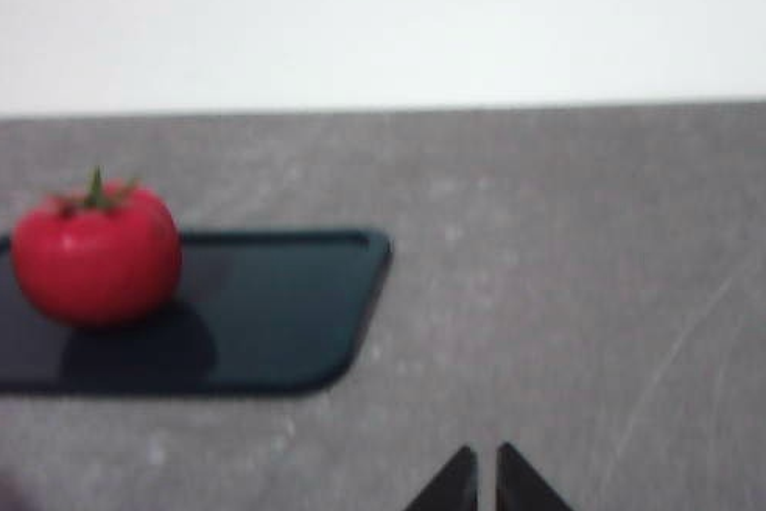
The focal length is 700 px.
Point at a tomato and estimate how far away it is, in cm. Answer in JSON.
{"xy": [98, 256], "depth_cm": 34.0}
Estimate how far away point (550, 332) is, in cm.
36.3
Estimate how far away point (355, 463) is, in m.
0.290
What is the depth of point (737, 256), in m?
0.422
